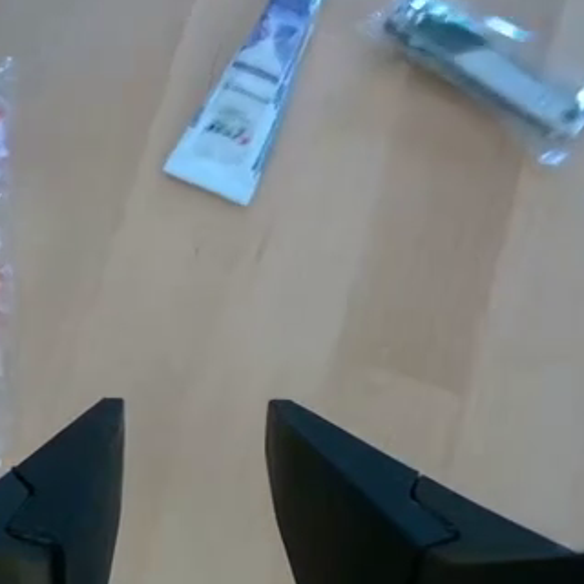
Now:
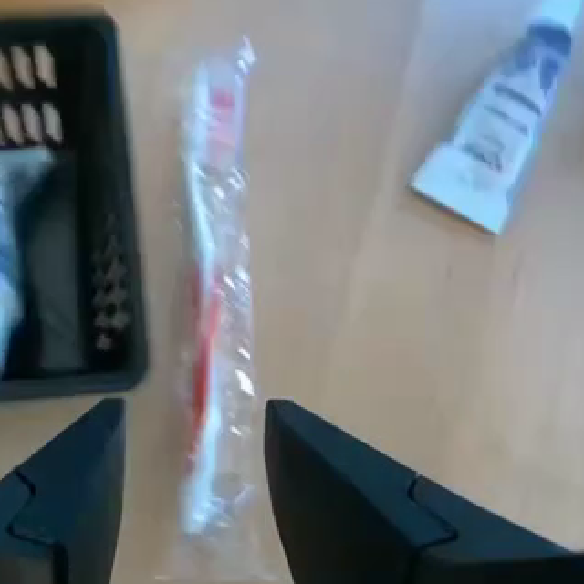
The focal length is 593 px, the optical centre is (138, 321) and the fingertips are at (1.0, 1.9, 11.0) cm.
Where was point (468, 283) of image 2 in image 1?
[213, 255]
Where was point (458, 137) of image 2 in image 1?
[204, 118]
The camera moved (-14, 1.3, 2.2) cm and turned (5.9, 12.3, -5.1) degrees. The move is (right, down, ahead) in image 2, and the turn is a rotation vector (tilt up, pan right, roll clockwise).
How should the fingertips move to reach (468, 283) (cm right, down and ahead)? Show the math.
Match in image 1: (213, 255)
Lens distortion: small
Without the rotation = (213, 255) rotated by (-5.9, -12.3, 5.1) degrees = (88, 318)
Shift in x = 88 - 468 = -380 px
Pixels from centre = 88 - 138 = -50 px
Depth = (focal length * move right - pixels from centre * move ahead) / shift = (593 * (-14) - (-50) * 2.2) / (-380) = (-8302 - (-110)) / (-380) = -8192 / (-380) = 21.6 cm
Right of the camera = (x - centre x) * depth / focal length = (468 - 138) * 21.6 / 593 = 12.0 cm
Down from the camera = (y - centre y) * depth / focal length = (283 - 321) * 21.6 / 593 = -1.4 cm
From the fingertips = (right, down, depth) - fingertips = (12.0, -1.4, 21.6) - (1.0, 1.9, 11.0) = (11.0, -3.3, 10.6) cm
Between the fingers? no
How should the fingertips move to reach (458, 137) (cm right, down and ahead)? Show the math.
Match in image 1: (204, 118)
Lens distortion: small
Without the rotation = (204, 118) rotated by (-5.9, -12.3, 5.1) degrees = (91, 186)
Shift in x = 91 - 458 = -367 px
Pixels from centre = 91 - 138 = -47 px
Depth = (focal length * move right - pixels from centre * move ahead) / shift = (593 * (-14) - (-47) * 2.2) / (-367) = (-8302 - (-103.4)) / (-367) = -8198.6 / (-367) = 22.3 cm
Right of the camera ≈ 12.2 cm
Down from the camera ≈ -7.0 cm
From the fingertips = (right, down, depth) - fingertips = (12.2, -7.0, 22.3) - (1.0, 1.9, 11.0) = (11.2, -8.9, 11.3) cm
Between the fingers? no
